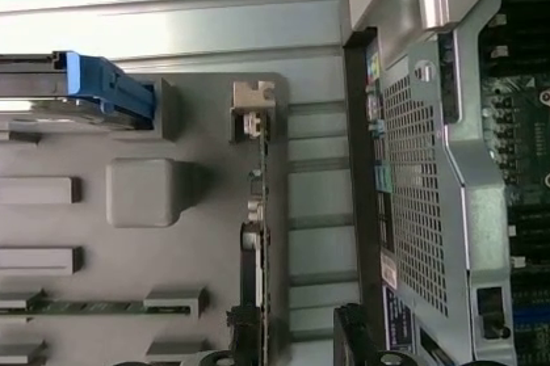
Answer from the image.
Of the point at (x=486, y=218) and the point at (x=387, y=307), the point at (x=387, y=307) is lower.
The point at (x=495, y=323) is 168 mm above the table.
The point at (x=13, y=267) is 21 mm above the table.
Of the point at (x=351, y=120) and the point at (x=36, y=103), the point at (x=351, y=120) is lower.
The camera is 362 mm above the table.
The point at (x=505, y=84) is 19 mm above the table.
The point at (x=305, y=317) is 0 mm above the table.
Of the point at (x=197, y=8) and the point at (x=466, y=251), the point at (x=197, y=8) is lower.
